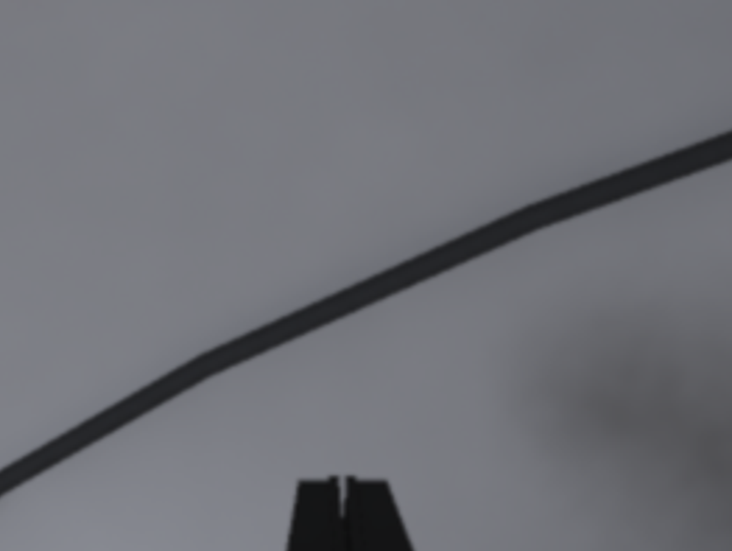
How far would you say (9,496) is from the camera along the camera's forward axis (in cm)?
20.7

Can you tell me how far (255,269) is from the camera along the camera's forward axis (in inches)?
7.88

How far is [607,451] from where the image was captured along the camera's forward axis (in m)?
0.183

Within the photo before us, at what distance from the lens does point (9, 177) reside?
0.215m

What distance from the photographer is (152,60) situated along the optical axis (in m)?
0.210
